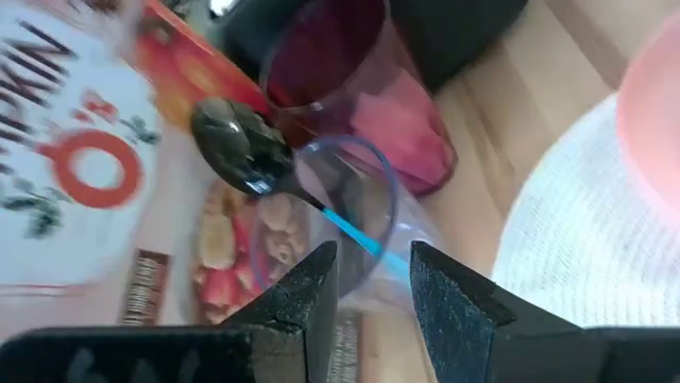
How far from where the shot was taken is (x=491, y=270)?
24.9 centimetres

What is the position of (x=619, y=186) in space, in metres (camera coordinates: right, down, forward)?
(0.181, -0.005, 0.222)

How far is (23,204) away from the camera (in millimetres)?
140

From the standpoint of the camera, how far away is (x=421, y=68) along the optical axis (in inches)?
11.86

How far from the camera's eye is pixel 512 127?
28.2cm

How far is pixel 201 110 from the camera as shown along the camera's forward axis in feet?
0.644

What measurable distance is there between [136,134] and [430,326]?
0.177 metres

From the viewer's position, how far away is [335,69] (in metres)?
0.271

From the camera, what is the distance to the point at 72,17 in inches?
6.59

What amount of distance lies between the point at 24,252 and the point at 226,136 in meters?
0.102

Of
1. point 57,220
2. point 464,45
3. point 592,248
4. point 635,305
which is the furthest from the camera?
point 464,45

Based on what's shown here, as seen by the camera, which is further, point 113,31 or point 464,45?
point 464,45

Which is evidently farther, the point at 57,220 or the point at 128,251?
the point at 128,251

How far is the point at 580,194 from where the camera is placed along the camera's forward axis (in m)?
0.233

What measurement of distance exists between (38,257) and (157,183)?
6.2 cm

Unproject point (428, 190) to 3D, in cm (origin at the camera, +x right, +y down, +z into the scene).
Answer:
(7.4, -0.3, 29.6)

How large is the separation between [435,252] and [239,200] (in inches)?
6.34

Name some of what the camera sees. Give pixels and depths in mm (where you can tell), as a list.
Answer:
- translucent pink cup (351, 86): 182 mm
- small clear glass (366, 202)
- teal-handled spoon (239, 149): 196 mm
